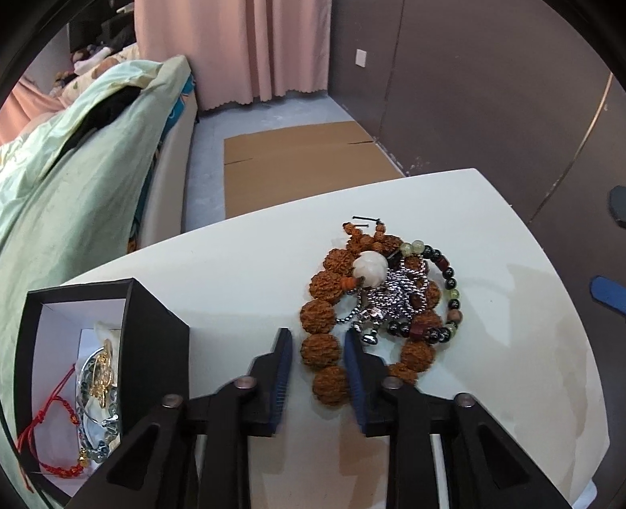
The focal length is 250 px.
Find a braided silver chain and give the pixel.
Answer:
(395, 294)

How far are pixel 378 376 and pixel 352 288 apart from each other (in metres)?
0.050

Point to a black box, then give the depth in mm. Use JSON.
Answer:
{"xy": [151, 334], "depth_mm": 83}

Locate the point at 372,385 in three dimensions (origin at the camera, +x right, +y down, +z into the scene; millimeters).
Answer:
(21, 46, 77)

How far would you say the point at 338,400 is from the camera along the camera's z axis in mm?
100

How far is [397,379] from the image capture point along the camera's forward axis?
75 millimetres

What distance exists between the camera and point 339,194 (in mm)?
185

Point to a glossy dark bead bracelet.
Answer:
[443,298]

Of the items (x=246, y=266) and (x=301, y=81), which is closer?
(x=246, y=266)

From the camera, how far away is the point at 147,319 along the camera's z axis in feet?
0.271

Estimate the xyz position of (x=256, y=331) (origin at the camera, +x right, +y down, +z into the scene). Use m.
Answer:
(-0.031, 0.042, 0.127)

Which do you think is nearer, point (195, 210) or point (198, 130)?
point (195, 210)

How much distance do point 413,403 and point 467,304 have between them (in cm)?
10.1

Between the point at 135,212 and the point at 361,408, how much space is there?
49.2 cm

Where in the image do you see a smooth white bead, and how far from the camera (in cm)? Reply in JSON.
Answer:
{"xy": [369, 270], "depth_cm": 12.0}

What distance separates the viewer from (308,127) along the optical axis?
1099 mm

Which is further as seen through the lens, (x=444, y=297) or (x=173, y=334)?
(x=444, y=297)

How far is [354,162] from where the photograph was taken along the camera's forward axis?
3.058 ft

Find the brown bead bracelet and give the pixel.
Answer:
[323, 346]

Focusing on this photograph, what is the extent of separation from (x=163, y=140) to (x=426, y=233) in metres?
0.758

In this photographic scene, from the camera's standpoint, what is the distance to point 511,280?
0.143m

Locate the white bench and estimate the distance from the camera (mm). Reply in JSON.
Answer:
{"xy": [235, 270], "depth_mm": 148}

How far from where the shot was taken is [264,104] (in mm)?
1298
